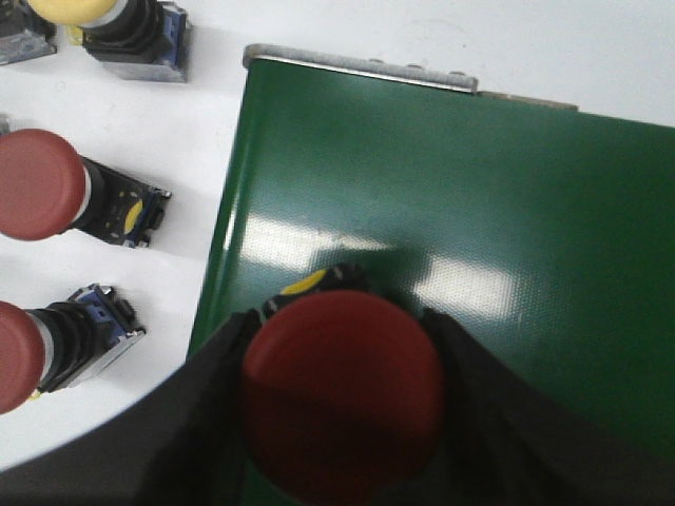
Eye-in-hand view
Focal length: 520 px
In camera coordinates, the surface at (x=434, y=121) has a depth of 17 cm.
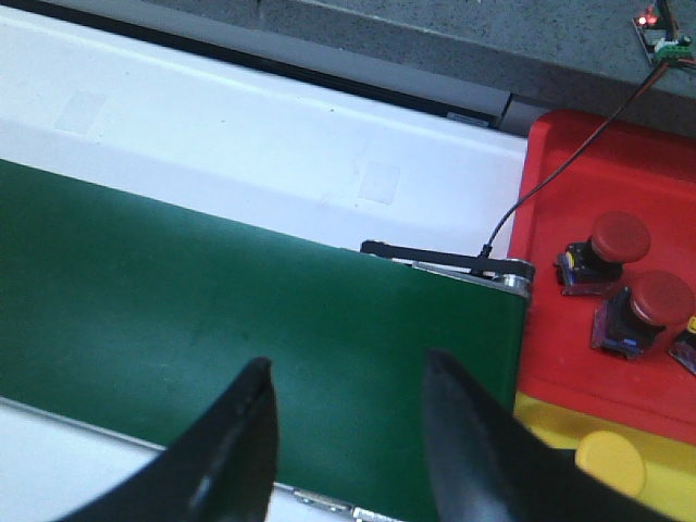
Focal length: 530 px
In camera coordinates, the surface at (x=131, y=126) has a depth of 48 cm.
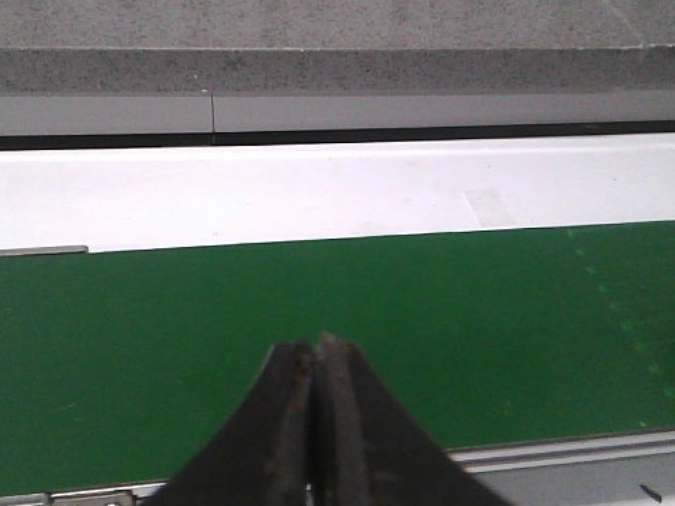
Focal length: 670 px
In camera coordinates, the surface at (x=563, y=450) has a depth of 33 cm.
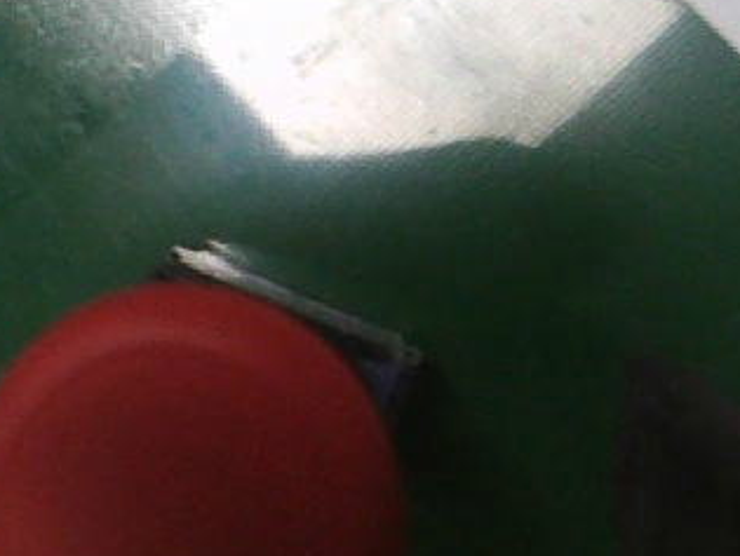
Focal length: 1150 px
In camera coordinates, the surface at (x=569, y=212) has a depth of 17 cm.
